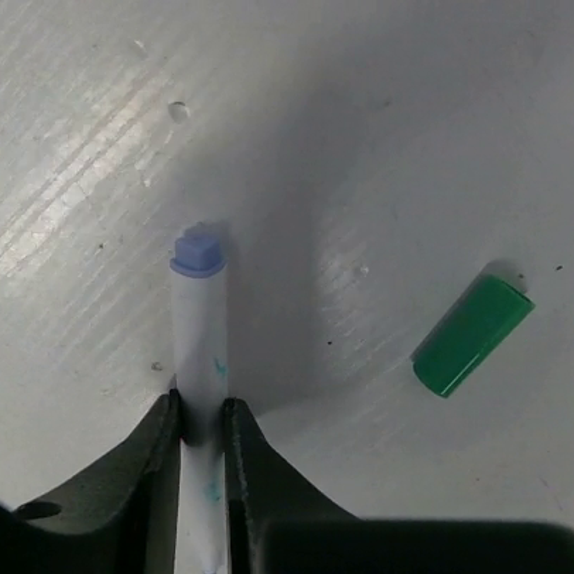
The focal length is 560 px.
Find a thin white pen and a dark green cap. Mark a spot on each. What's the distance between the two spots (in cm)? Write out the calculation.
Thin white pen: at (200, 332), depth ≈ 13.1 cm
Dark green cap: at (471, 335), depth ≈ 13.3 cm
Difference in the image plane ≈ 6.5 cm
Depth difference = 13.3 - 13.1 = 0.2 cm
Total distance = sqrt(difference in the image plane^2 + depth difference^2) = sqrt(6.5^2 + 0.2^2) = 6.5 cm
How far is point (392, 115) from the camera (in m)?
0.115
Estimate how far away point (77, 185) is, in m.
0.124
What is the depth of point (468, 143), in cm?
11.7
